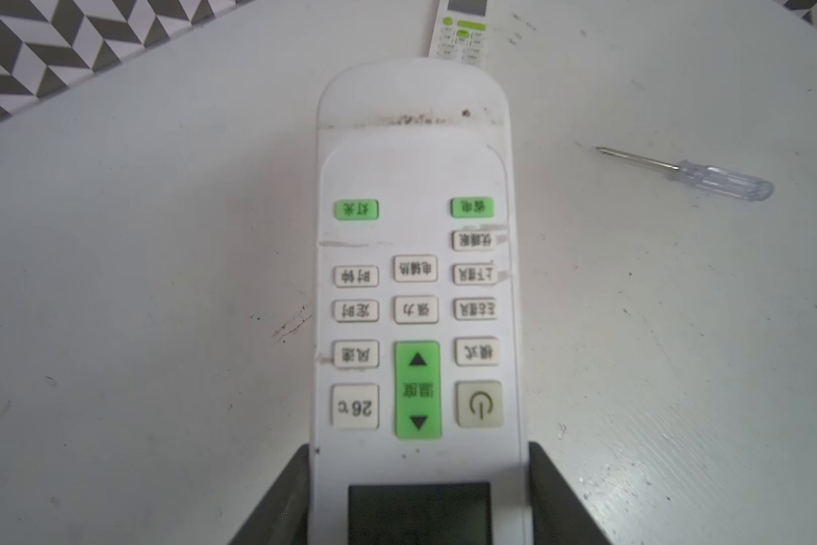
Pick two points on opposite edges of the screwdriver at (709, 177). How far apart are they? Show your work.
Real size ≈ 15.2 cm
Edge pixels: (597, 150), (771, 193)
Apparent size = √((771 − 597)² + (193 − 150)²) = 179 px
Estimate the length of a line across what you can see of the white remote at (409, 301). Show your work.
Real size ≈ 5.3 cm
Edge pixels: (315, 301), (518, 301)
Apparent size = 518 − 315 = 203 px
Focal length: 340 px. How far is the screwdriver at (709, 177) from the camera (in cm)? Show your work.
Distance = focal length × real size / apparent size = 340 × 15.2 / 179 = 28.9 cm
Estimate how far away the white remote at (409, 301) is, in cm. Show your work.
Distance = focal length × real size / apparent size = 340 × 5.3 / 203 = 8.9 cm
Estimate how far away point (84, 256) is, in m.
0.248
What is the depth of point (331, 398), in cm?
8.4
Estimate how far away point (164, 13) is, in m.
0.328
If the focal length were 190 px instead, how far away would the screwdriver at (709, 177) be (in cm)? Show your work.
Distance = focal length × real size / apparent size = 190 × 15.2 / 179 = 16.1 cm
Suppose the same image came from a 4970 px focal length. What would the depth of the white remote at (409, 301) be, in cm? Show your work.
Distance = focal length × real size / apparent size = 4970 × 5.3 / 203 = 129.8 cm
